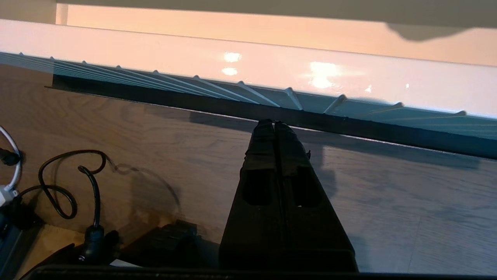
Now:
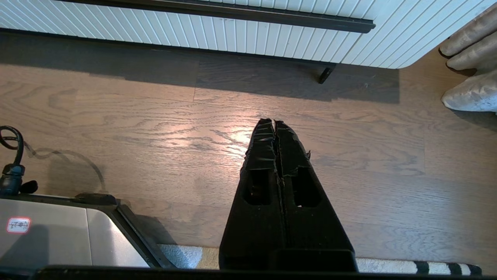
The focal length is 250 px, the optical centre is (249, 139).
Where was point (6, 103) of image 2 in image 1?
[86, 115]
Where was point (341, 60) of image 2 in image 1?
out of view
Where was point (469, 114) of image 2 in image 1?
out of view
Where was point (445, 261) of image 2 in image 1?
out of view
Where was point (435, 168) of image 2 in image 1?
out of view
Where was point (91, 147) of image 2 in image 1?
[165, 167]
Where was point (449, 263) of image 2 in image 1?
out of view
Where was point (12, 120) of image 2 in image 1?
[93, 132]
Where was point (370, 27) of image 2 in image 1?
out of view
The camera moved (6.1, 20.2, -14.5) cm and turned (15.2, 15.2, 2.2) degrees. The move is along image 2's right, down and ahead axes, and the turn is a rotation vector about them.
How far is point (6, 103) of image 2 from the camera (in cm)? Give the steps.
In image 1: (86, 115)
Lens distortion: small
Without the rotation = (86, 115) rotated by (-15.2, -15.2, -2.2) degrees = (-35, 194)
Parallax in y = 194 - 103 = 91 px
Pixels from centre = 194 - 139 = 55 px
Depth = (focal length * move down - pixels from centre * move ahead) / parallax = (250 * 20.2 - 55 * (-14.5)) / 91 = (5050 - (-797.5)) / 91 = 5847.5 / 91 = 64.3 cm
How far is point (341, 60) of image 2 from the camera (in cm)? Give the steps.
In image 1: out of view, so can't triangulate
Depth by eye ≈ 55.3 cm
